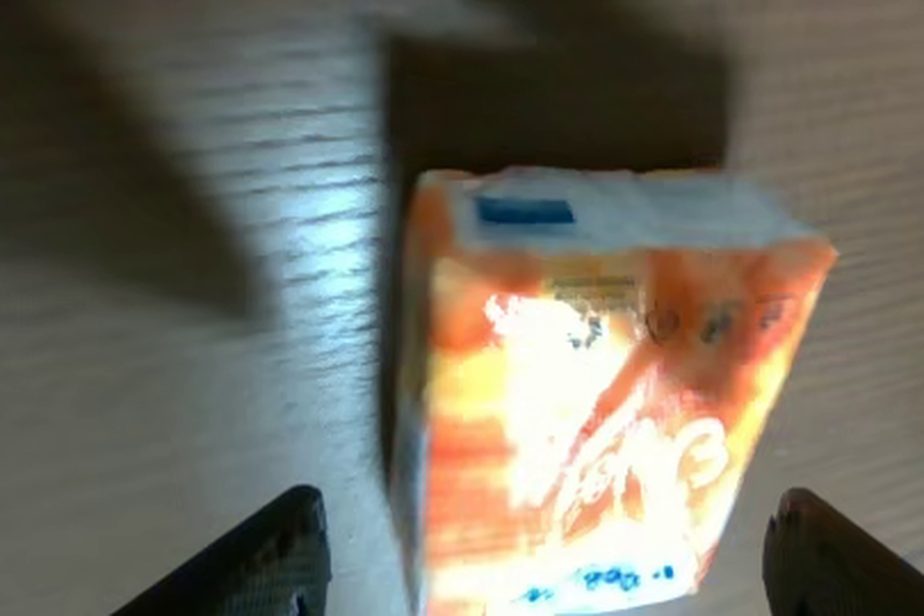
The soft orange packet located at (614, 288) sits 1.4 inches from the gripper's fingertips.
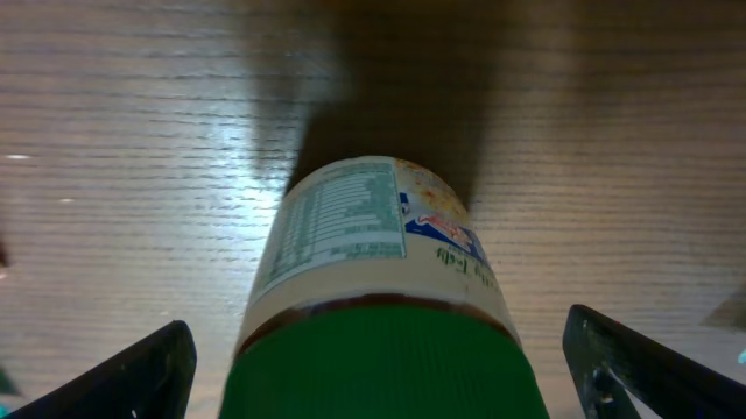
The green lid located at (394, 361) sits 1.5 inches from the gripper's fingertips.
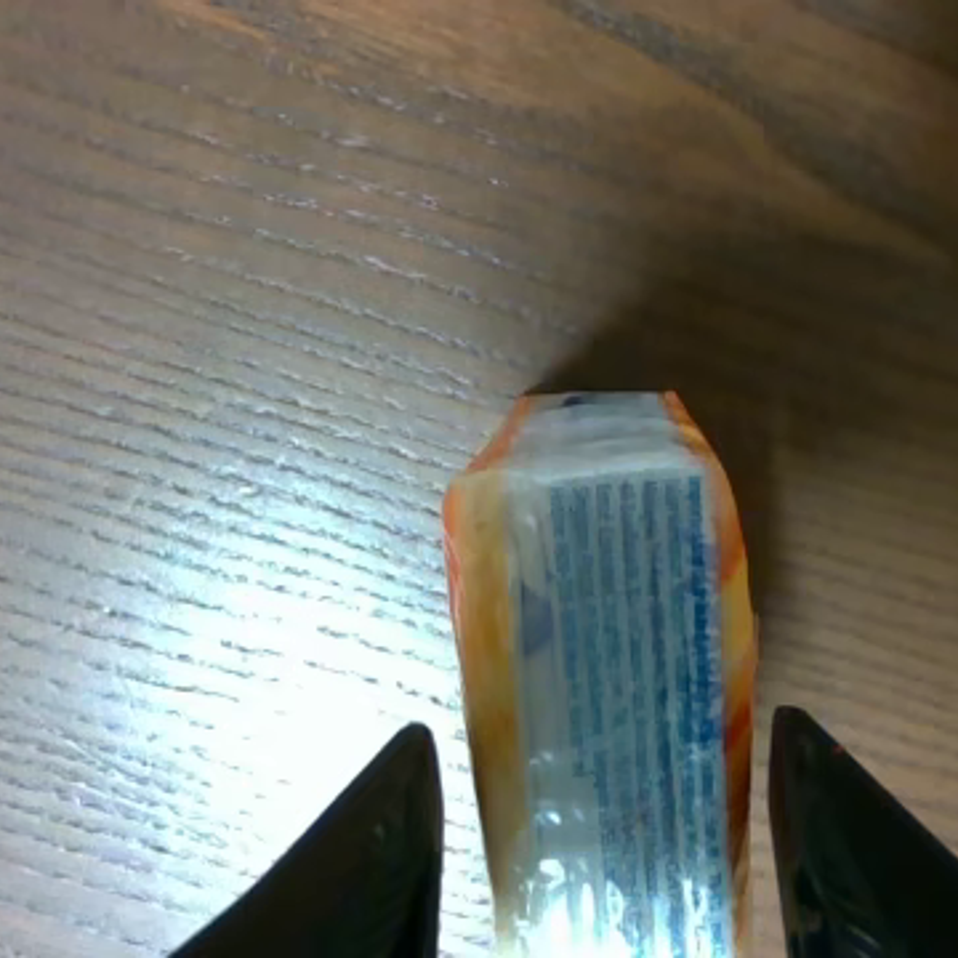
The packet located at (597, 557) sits 1.3 inches from the gripper's fingertips.
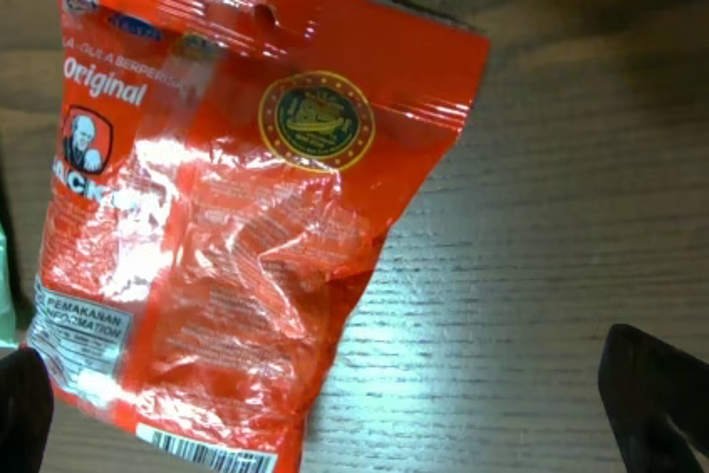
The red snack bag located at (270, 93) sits 2.8 inches from the gripper's fingertips.
